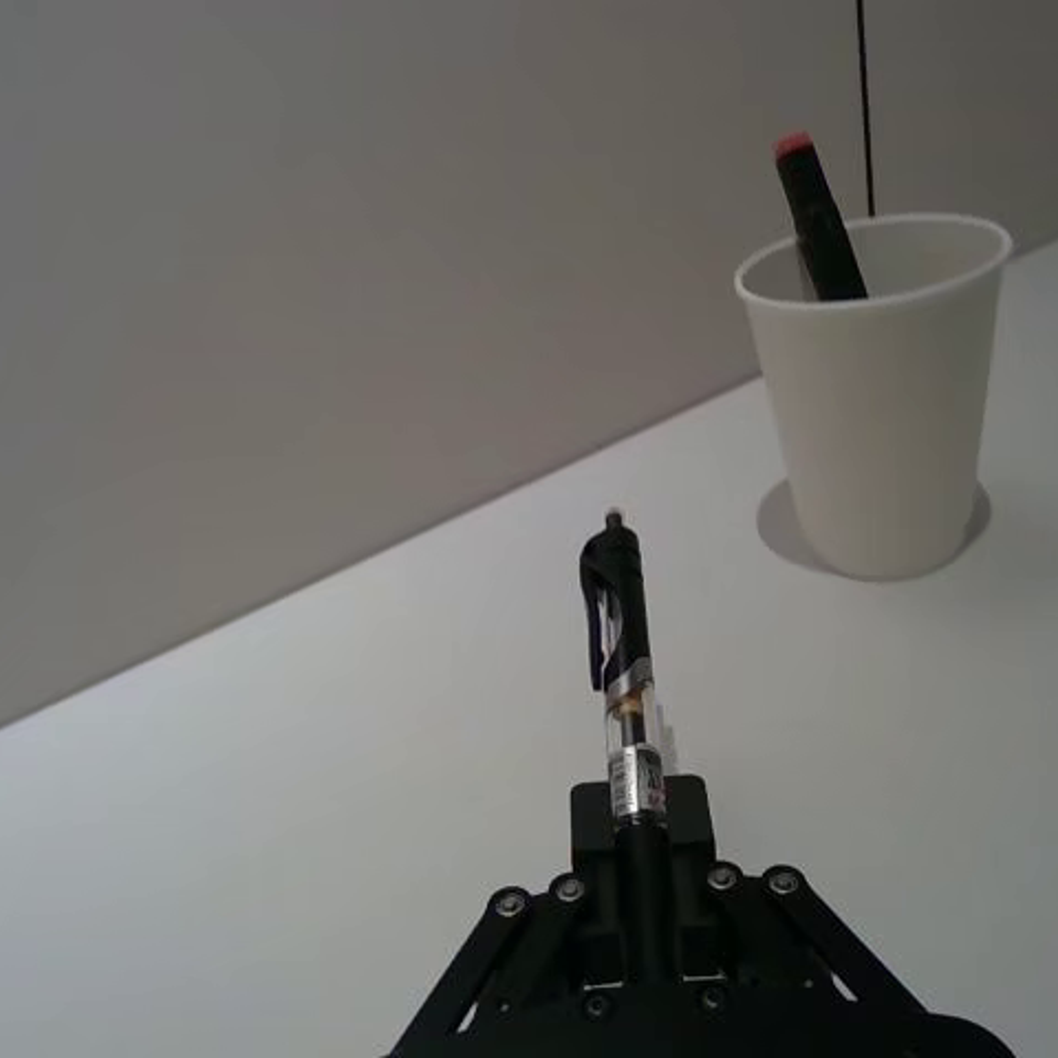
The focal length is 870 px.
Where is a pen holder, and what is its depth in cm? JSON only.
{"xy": [878, 380], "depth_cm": 26.6}
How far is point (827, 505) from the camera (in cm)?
30.9
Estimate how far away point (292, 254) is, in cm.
34.4
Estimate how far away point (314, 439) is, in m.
0.374
